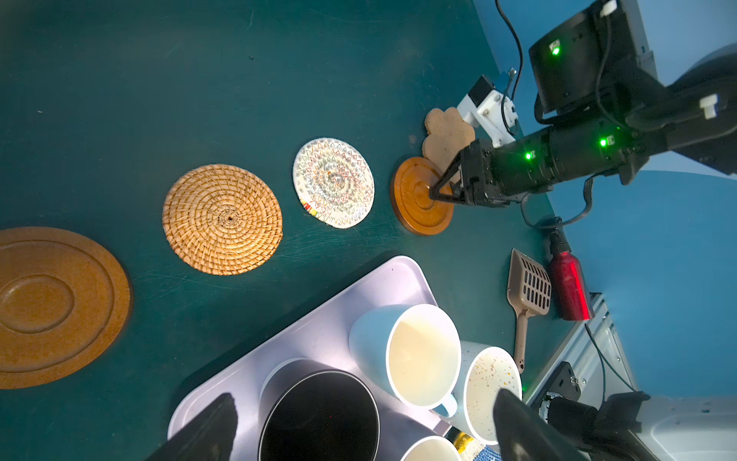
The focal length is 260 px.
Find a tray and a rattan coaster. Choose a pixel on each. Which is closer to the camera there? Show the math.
Tray: at (316, 338), depth ≈ 28.4 cm
Rattan coaster: at (221, 219), depth ≈ 25.7 cm
Depths: 25.7 < 28.4
Answer: rattan coaster
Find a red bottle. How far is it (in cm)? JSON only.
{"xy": [566, 272], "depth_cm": 47.3}
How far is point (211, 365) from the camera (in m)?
0.241
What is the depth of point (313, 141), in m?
0.309
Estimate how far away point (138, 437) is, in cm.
21.2
